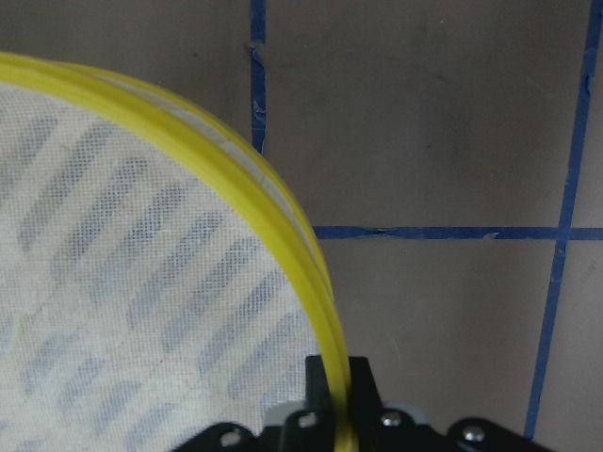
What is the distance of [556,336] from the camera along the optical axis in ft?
1.194

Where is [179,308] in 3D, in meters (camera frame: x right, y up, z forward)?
(-0.045, -0.030, 0.161)

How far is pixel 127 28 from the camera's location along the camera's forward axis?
292mm

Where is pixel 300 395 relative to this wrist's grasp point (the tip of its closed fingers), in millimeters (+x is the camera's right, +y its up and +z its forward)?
(-13, -7, 7)

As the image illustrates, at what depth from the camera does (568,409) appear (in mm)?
383

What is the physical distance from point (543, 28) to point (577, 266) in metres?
0.183

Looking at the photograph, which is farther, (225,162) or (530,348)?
(530,348)

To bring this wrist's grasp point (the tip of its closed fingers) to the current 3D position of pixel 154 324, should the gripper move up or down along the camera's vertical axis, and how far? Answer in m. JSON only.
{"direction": "up", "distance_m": 0.021}

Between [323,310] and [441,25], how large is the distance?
25.4 cm

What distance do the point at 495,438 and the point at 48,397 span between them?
0.522 feet

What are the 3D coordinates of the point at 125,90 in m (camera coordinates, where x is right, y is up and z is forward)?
(-0.047, 0.036, 0.115)

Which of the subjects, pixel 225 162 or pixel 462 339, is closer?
pixel 225 162

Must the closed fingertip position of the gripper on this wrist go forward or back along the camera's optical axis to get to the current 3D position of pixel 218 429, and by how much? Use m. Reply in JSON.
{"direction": "back", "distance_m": 0.053}

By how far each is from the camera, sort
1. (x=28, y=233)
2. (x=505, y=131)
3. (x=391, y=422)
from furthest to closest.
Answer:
(x=505, y=131)
(x=28, y=233)
(x=391, y=422)

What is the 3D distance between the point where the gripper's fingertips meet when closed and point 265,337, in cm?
3.1

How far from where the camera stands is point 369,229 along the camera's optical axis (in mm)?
332

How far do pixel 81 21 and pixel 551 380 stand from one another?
18.02 inches

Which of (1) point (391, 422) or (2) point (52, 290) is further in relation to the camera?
(2) point (52, 290)

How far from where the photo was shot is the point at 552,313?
1.175 feet

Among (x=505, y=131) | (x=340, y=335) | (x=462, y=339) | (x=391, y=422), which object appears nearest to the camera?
(x=391, y=422)

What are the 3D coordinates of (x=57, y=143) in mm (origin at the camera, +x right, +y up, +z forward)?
(-81, 27, 144)

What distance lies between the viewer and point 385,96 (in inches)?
12.20

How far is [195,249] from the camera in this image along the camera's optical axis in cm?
15.5

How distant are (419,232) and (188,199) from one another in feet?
0.739

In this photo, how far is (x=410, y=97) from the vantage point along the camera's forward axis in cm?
31.1

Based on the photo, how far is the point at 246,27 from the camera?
0.296 metres

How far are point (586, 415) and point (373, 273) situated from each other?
241 mm
